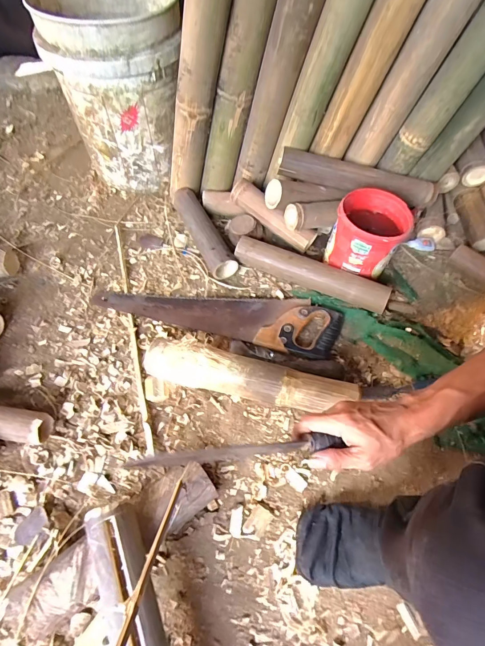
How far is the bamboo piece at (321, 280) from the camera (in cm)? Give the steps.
Edges: (236, 248), (388, 302)
True span ≈ 34.5 cm
Span in pixels = √((388 − 236)² + (302 − 248)²) = 161 px
Focal length ≈ 350 px
Depth = focal length × true span ÷ span in pixels = 350 × 34.5 ÷ 161 = 75.0 cm
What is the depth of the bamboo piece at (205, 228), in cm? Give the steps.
Edges: (177, 190), (229, 277)
True span ≈ 23.7 cm
Span in pixels = √((229 − 177)² + (277 − 190)²) = 101 px
Depth = focal length × true span ÷ span in pixels = 350 × 23.7 ÷ 101 = 82.1 cm
